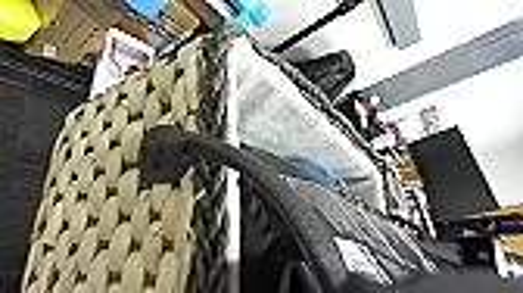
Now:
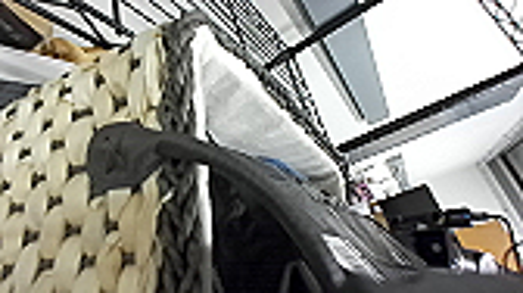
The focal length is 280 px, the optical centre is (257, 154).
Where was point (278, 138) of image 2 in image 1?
[313, 139]
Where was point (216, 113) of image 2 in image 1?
[251, 115]
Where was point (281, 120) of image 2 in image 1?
[316, 122]
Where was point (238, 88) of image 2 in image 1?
[272, 92]
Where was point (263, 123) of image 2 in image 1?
[297, 124]
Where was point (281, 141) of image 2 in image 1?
[316, 142]
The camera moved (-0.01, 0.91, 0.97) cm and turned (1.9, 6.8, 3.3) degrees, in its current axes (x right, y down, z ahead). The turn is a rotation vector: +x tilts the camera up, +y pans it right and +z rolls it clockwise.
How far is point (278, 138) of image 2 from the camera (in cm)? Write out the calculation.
Match in image 1: (313, 139)
Lens distortion: small
Without the rotation = (313, 139) rotated by (-1.9, -6.8, -3.3) degrees = (278, 146)
Parallax in y = 146 - 138 = 8 px, too small to triangulate
Depth ≈ 28.9 cm
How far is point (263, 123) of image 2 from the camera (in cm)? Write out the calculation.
Match in image 1: (297, 124)
Lens distortion: small
Without the rotation = (297, 124) rotated by (-1.9, -6.8, -3.3) degrees = (262, 132)
Parallax in y = 132 - 123 = 9 px, too small to triangulate
Depth ≈ 25.5 cm
